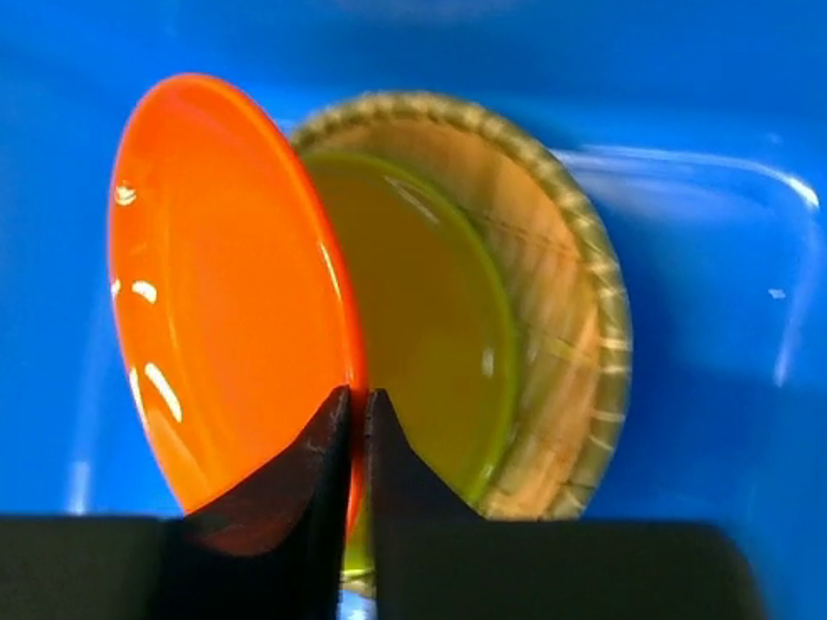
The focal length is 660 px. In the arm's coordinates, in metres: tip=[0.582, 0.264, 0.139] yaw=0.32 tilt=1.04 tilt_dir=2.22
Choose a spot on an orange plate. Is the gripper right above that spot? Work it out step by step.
Orange plate: pixel (234, 304)
Going straight down, the gripper lands at: (471, 392)
Offset right in the picture ≈ -0.058 m
Offset up in the picture ≈ 0.026 m
Picture right, in the arm's axes = (cos(yaw), sin(yaw)) = (cos(0.32), sin(0.32)) = (0.949, 0.315)
Picture up, in the arm's axes = (-sin(yaw), cos(yaw)) = (-0.315, 0.949)
Move = offset right * picture right + offset up * picture up = -0.058 * (0.949, 0.315) + 0.026 * (-0.315, 0.949) = (-0.063, 0.006) m
Target = tip + move = (0.582, 0.264) + (-0.063, 0.006) = (0.519, 0.270) m
Length of the move = sqrt((-0.063)^2 + 0.006^2) = 0.063 m
Lined up (within 0.02 m)? 0.063 >= 0.02, so no
